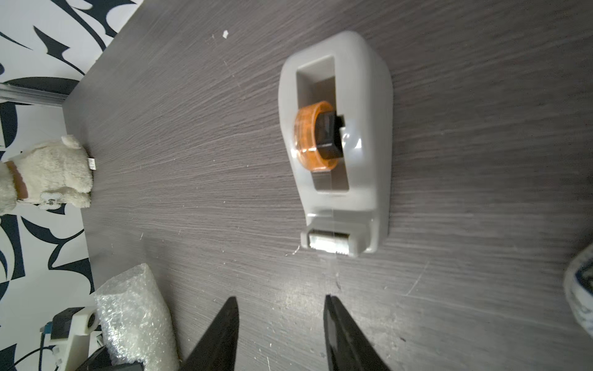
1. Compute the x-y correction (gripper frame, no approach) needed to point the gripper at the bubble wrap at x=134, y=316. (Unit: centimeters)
Move the gripper 21.7 centimeters left and 19.6 centimeters down.
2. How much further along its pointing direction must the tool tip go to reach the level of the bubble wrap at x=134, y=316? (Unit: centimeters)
The bubble wrap at x=134, y=316: 12.3 centimeters.
